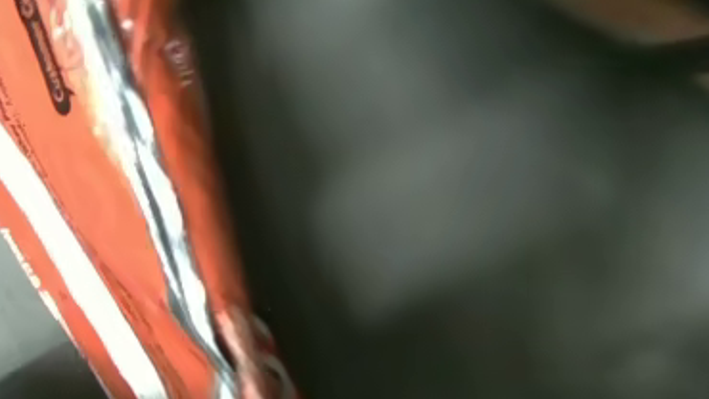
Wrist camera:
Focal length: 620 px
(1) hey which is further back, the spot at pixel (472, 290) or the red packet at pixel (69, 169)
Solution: That would be the spot at pixel (472, 290).
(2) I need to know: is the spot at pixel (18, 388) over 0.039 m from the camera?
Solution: Yes
